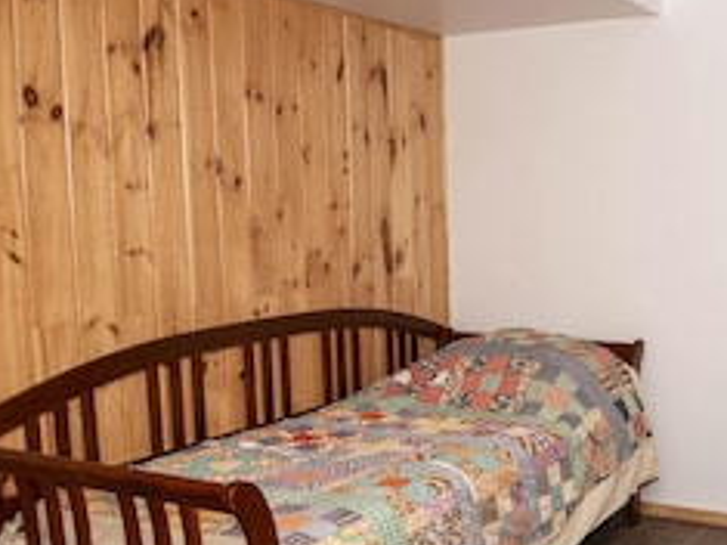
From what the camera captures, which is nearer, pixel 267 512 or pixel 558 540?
pixel 267 512

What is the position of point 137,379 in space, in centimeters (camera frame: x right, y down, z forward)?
(-63, 33, 302)

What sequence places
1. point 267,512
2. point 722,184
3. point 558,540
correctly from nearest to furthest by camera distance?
point 267,512 < point 558,540 < point 722,184

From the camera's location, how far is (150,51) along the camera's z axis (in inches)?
121

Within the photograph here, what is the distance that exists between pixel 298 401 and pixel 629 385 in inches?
49.2

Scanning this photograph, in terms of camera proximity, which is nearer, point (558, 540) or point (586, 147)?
point (558, 540)

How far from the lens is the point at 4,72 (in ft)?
9.03

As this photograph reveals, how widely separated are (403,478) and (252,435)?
2.53ft

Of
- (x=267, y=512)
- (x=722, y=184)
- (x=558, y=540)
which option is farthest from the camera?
(x=722, y=184)

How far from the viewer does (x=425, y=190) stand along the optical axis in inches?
163

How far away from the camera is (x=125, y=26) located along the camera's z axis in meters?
3.01

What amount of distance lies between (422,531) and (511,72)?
2.29 m

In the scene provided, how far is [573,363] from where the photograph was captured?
3.30 m

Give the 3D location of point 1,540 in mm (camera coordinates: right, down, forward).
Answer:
(-866, 682, 2615)

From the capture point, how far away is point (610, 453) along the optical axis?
321 centimetres

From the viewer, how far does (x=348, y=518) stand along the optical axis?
226cm

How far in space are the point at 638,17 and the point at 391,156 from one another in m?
1.18

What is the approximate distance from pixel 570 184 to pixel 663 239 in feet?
1.60

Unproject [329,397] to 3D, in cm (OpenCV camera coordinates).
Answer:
(-10, 49, 367)

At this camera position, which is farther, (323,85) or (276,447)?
(323,85)

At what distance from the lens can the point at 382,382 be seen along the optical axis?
12.1ft

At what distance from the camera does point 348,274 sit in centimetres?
377

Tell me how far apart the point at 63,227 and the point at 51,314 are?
0.80ft
